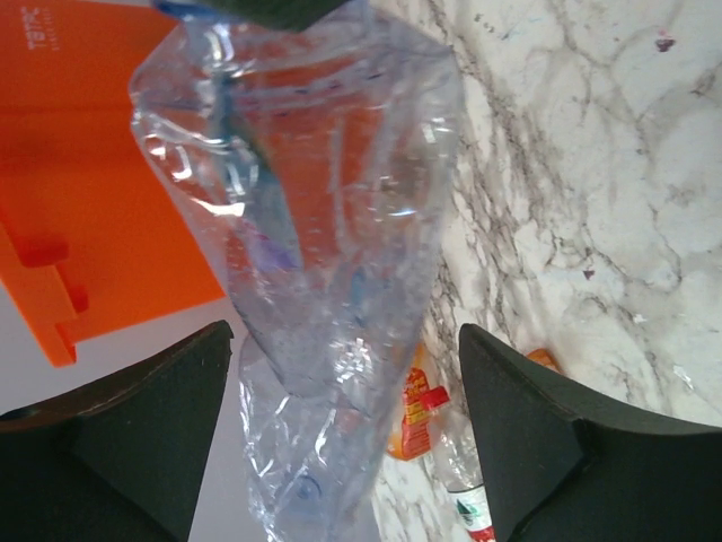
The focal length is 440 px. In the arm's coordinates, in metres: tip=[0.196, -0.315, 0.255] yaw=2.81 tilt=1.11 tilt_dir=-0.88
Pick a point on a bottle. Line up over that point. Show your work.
Bottle: pixel (449, 428)
Where the gripper would land: (701, 232)
Gap right in the picture: about -0.164 m
Gap up in the picture: about -0.253 m
Picture right, in the arm's axes = (cos(yaw), sin(yaw)) = (cos(2.81), sin(2.81)) = (-0.946, 0.326)
Picture up, in the arm's axes = (-sin(yaw), cos(yaw)) = (-0.326, -0.946)
Move = gap right * picture right + gap up * picture up = -0.164 * (-0.946, 0.326) + (-0.253) * (-0.326, -0.946) = (0.238, 0.186) m
Target = tip + move = (0.196, -0.315) + (0.238, 0.186) = (0.434, -0.129) m
Length of the move = sqrt(0.238^2 + 0.186^2) = 0.302 m
Lined up before the move (within 0.02 m)? 0.302 >= 0.02, so no
